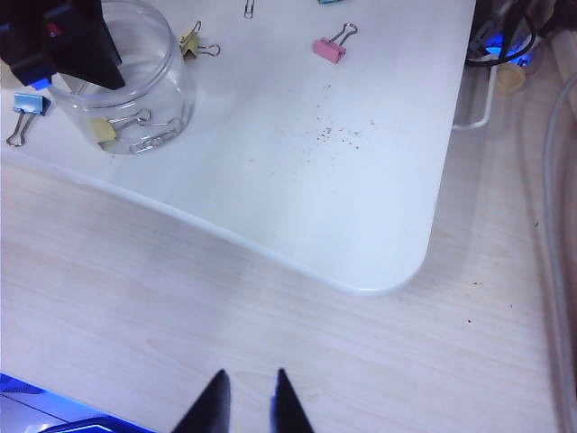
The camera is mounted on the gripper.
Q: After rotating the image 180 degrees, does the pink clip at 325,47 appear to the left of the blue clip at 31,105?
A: Yes.
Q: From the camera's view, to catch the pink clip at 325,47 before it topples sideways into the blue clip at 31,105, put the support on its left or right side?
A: Left.
